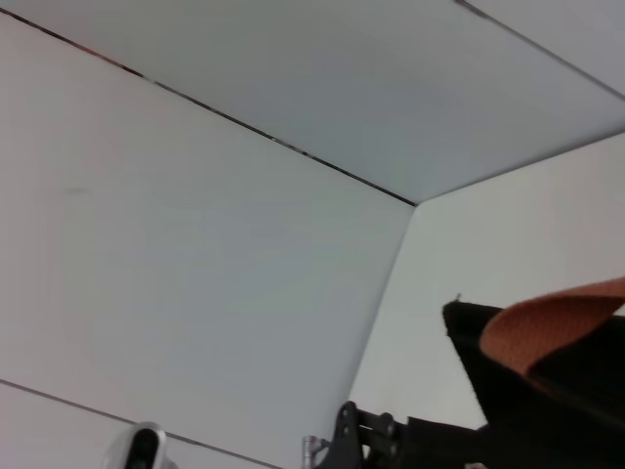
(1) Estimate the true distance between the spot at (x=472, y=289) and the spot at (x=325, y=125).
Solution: I get 10.0 inches.
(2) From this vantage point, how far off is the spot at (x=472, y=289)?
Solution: 24.6 inches from the camera.
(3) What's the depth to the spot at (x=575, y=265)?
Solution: Maybe 19.4 inches.
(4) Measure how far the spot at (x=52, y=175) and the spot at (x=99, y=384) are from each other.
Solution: About 10.1 inches, straight-line.
